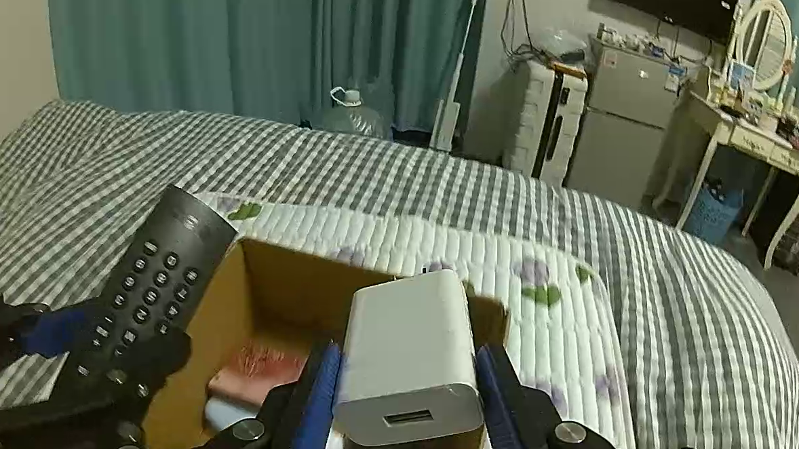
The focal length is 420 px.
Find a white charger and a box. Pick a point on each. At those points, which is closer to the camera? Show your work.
White charger: at (407, 385), depth ~ 10.1 cm
Box: at (287, 300), depth ~ 36.5 cm
Comparison: 10.1 < 36.5
Closer: white charger
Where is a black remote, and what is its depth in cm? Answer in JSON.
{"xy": [155, 287], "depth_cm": 15.5}
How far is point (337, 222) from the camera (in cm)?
49.6
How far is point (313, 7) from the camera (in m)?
2.02
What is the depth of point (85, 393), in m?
0.10
